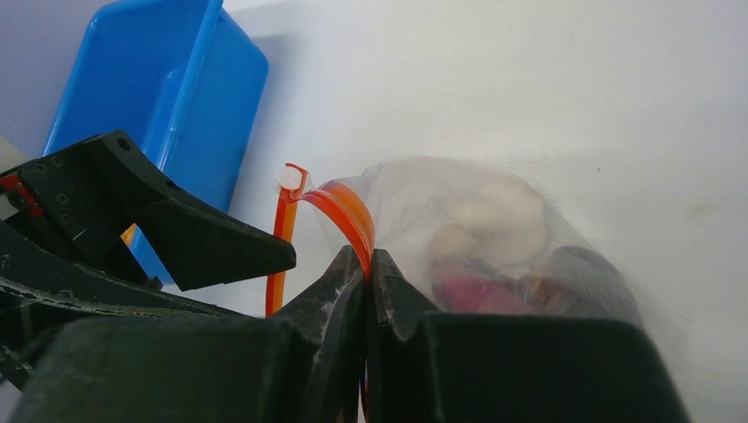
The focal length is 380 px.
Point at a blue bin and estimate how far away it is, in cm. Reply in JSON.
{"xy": [169, 72], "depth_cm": 60.6}
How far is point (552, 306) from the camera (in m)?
0.299
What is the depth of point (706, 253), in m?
0.274
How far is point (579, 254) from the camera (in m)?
0.308
